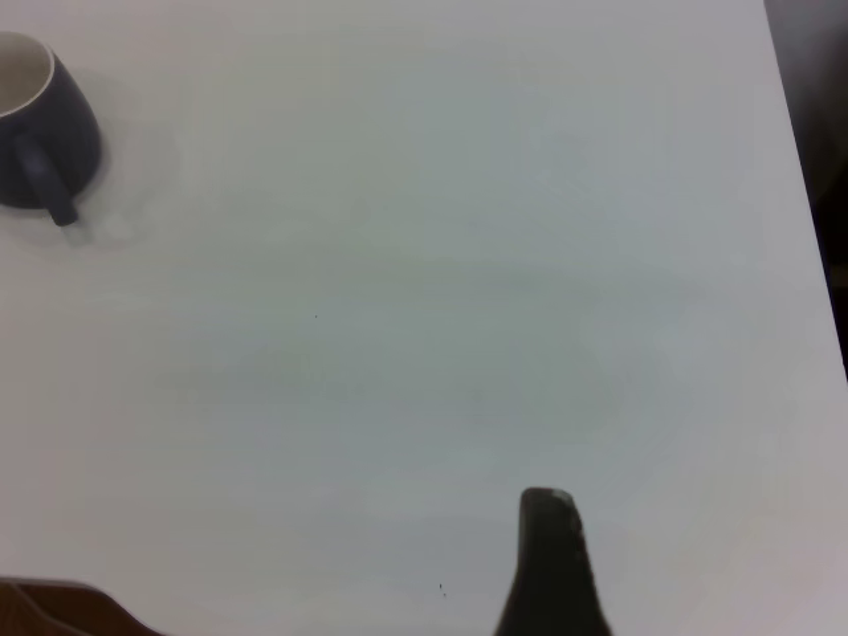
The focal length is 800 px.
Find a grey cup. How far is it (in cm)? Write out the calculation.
Pixel: (45, 126)
Endpoints: (51, 51), (51, 216)
Size in pixels = 216 − 51 = 165 px
Actual size ≈ 10.5 cm
Depth = focal length × actual size / size in pixels = 800 × 10.5 / 165 = 50.9 cm
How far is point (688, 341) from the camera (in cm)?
53.1
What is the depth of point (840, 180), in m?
1.026
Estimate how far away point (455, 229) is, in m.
0.570
